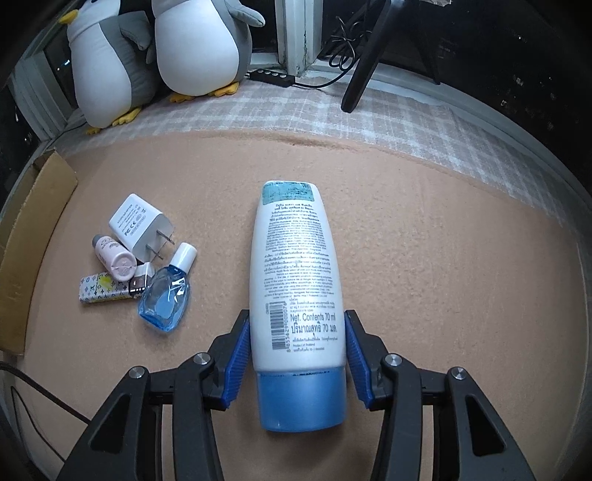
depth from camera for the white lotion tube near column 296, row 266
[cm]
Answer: 10.6 centimeters.
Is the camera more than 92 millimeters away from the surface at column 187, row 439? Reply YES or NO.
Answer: NO.
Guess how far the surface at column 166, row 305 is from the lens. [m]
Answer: 0.117 meters.
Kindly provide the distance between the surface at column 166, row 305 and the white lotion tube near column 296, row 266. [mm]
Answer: 82 millimeters.
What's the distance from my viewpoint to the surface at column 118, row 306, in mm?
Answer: 129 millimeters.
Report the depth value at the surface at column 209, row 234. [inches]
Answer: 5.9 inches.
